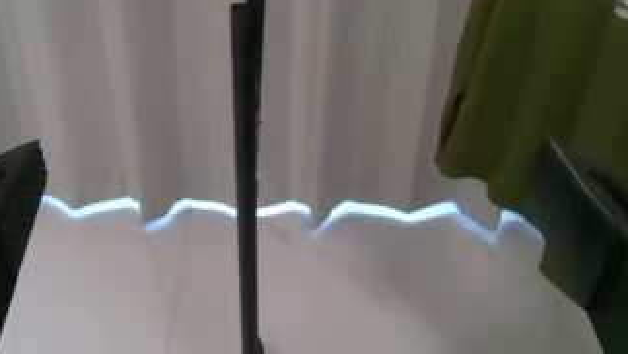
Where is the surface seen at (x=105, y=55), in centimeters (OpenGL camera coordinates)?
(-46.8, 27.3, -137.2)

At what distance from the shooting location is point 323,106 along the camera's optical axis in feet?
4.70

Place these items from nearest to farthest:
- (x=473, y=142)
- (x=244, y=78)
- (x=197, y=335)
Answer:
(x=244, y=78) < (x=473, y=142) < (x=197, y=335)

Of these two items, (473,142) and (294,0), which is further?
(294,0)

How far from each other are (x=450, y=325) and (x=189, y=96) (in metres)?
0.76

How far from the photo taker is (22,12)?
129.0 cm

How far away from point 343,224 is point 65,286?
2.265 feet

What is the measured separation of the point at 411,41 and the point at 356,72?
134 millimetres

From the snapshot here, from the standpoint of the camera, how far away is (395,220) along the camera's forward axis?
1.65 metres

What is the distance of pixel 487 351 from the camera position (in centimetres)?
130.7

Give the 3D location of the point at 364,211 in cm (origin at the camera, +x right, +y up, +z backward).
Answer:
(12.6, -8.9, -166.6)

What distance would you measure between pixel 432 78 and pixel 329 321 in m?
0.58

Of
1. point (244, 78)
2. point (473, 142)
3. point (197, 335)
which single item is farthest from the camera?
point (197, 335)

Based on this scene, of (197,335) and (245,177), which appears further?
(197,335)

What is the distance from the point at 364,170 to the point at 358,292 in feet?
1.10

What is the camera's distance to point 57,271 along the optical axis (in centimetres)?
138.8

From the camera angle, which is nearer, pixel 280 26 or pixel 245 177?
pixel 245 177

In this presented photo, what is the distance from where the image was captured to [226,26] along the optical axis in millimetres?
1345

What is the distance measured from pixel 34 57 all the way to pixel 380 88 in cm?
78.8

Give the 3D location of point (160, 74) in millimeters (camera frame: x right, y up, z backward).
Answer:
(-349, 231, -1402)

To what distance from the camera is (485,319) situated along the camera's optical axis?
138.0cm

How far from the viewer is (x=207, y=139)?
151.0 cm

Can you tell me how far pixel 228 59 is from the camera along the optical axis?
1.38 m
